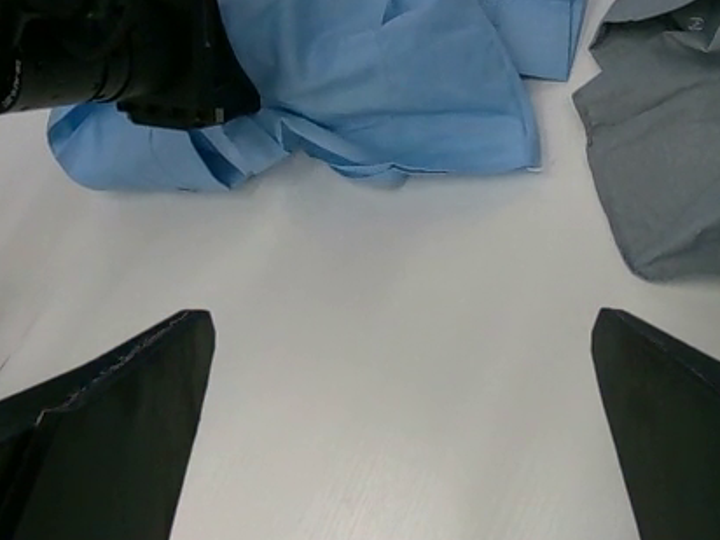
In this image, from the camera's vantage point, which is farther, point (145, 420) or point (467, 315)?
point (467, 315)

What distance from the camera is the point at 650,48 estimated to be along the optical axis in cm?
46.5

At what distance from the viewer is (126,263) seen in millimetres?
593

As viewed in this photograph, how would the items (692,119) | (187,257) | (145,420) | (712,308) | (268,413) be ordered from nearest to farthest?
(145,420) < (712,308) < (692,119) < (268,413) < (187,257)

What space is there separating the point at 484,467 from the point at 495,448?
0.043 feet

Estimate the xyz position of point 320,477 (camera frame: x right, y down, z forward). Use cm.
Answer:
(-2.5, 13.5, 45.5)

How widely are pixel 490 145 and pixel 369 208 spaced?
0.10 metres

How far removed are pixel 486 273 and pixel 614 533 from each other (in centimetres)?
17.8

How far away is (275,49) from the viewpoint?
0.48m

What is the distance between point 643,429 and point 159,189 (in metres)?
0.54

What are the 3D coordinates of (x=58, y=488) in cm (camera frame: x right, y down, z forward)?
(-3.8, 2.7, 9.0)

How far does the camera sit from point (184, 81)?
406 mm

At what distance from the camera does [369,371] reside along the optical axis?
1.544ft

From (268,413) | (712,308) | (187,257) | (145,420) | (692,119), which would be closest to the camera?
(145,420)

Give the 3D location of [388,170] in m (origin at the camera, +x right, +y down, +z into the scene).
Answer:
(0.021, -0.074, 0.502)

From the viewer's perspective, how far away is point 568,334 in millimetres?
428

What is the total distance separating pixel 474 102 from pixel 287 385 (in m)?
0.24

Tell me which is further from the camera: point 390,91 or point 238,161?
point 238,161

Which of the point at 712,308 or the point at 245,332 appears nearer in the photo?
the point at 712,308

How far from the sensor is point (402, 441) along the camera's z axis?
44.3 centimetres

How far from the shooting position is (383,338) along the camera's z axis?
0.48 m

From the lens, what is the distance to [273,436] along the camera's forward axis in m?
0.48

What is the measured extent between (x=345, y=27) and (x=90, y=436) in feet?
1.39
